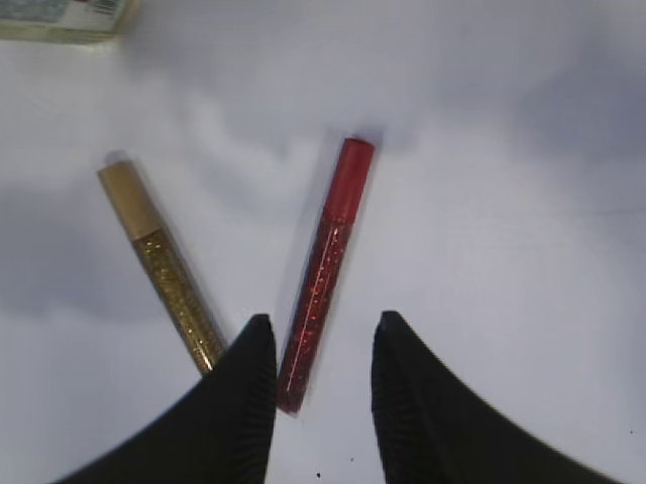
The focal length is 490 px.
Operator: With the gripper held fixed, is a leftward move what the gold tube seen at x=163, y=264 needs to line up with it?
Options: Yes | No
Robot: No
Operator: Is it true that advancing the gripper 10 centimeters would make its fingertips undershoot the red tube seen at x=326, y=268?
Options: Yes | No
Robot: No
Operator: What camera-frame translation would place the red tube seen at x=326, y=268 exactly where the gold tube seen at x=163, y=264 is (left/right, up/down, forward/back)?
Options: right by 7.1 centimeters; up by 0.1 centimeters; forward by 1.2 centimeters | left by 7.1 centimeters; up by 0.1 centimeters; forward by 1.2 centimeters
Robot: left by 7.1 centimeters; up by 0.1 centimeters; forward by 1.2 centimeters
